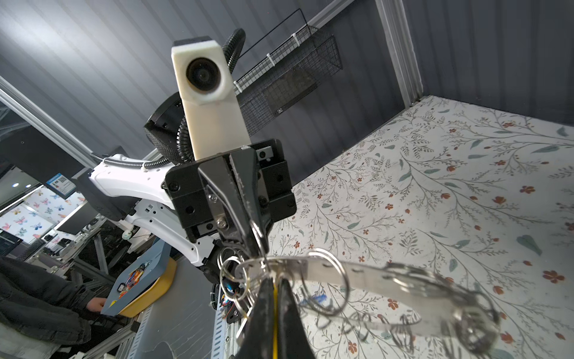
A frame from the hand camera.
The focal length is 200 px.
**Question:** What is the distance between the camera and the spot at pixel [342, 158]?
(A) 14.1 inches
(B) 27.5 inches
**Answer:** (B)

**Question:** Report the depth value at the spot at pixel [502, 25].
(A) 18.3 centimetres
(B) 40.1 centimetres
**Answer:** (B)

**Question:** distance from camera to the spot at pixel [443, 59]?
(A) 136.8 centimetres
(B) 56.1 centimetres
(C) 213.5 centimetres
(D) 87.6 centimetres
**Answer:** (B)

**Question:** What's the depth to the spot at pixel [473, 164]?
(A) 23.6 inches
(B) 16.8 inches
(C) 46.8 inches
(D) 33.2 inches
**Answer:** (B)

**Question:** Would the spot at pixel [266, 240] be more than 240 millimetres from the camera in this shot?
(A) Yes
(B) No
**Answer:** (B)

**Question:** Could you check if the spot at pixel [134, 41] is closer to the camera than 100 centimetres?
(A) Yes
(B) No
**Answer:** (A)

